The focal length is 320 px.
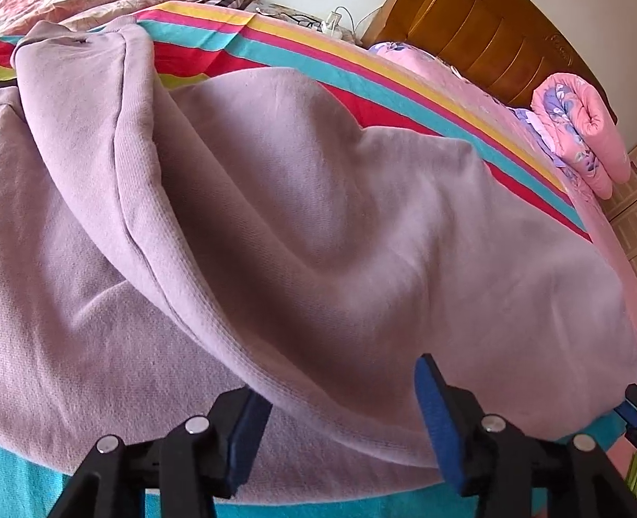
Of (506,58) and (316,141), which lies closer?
(316,141)

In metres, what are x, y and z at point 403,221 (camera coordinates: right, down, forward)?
(0.055, -0.025, 0.203)

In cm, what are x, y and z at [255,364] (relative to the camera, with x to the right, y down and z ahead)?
(-1.9, 3.0, 8.9)

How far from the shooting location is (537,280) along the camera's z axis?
250mm

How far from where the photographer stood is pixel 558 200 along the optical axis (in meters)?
0.476

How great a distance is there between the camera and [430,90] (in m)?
0.438

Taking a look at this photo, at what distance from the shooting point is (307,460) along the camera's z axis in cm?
11.3

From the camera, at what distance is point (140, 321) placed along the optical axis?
0.116m

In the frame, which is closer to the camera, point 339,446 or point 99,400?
point 99,400

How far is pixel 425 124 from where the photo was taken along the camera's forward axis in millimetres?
342

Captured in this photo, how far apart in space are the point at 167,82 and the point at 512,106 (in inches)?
69.16

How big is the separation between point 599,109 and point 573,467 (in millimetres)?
1636

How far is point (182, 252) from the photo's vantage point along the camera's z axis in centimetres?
9.4

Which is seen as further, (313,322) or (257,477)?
(313,322)

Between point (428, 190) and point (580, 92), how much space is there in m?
1.561

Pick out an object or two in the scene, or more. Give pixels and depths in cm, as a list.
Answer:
- wooden headboard [480,28]: 104.5 cm
- folded pink floral quilt [587,137]: 97.8 cm

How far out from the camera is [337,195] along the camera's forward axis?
173 mm

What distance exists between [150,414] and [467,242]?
232 mm
